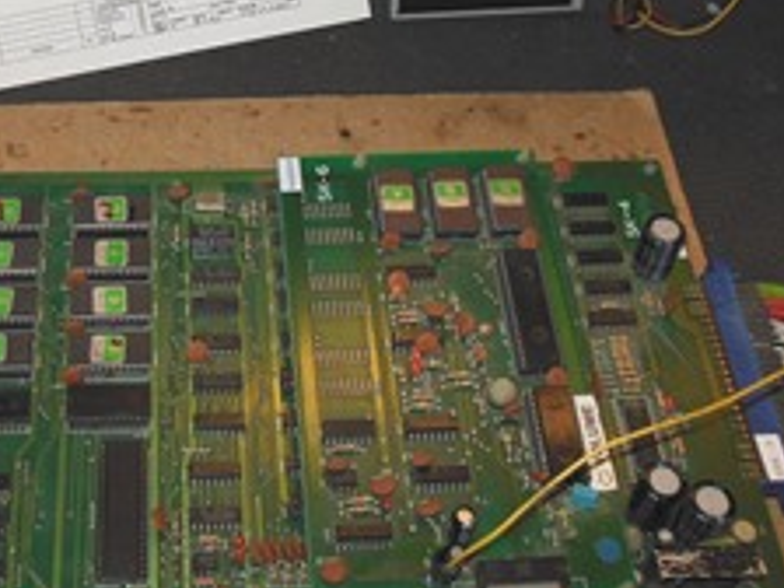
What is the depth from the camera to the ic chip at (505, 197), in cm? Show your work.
Edge pixels: (502, 167), (509, 235)
True size across the view ≈ 2.9 cm
Size in the image = √((509 - 502)² + (235 - 167)²) = 68 px
Focal length ≈ 1130 px
Distance = focal length · true size / size in the image = 1130 · 2.9 / 68 = 48.2 cm
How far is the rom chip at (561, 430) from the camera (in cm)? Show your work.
Edge pixels: (543, 384), (562, 468)
True size across the view ≈ 3.2 cm
Size in the image = √((562 - 543)² + (468 - 384)²) = 86 px
Distance = focal length · true size / size in the image = 1130 · 3.2 / 86 = 42.0 cm
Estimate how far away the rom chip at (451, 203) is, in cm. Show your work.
Edge pixels: (449, 169), (457, 238)
True size across the view ≈ 2.9 cm
Size in the image = √((457 - 449)² + (238 - 169)²) = 69 px
Distance = focal length · true size / size in the image = 1130 · 2.9 / 69 = 47.5 cm
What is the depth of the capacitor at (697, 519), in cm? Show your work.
Edge pixels: (670, 517), (733, 517)
True size across the view ≈ 2.3 cm
Size in the image = 733 - 670 = 63 px
Distance = focal length · true size / size in the image = 1130 · 2.3 / 63 = 41.3 cm
